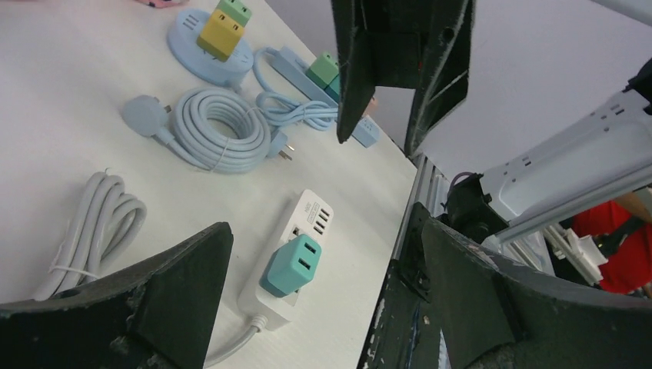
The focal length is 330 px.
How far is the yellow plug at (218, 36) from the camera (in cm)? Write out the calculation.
Actual size ≈ 5.0 cm
Opposite edges: (208, 53), (231, 18)
Size in pixels = sqrt((231 - 208)^2 + (53 - 18)^2) = 42 px
Depth = focal length * actual size / size in pixels = 330 * 5.0 / 42 = 39.3 cm
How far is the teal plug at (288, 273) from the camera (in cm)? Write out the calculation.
Actual size ≈ 5.9 cm
Opposite edges: (277, 297), (308, 236)
Size in pixels = sqrt((308 - 277)^2 + (297 - 236)^2) = 68 px
Depth = focal length * actual size / size in pixels = 330 * 5.9 / 68 = 28.6 cm
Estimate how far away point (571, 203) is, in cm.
61.8
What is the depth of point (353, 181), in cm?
53.3
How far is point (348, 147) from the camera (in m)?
0.578
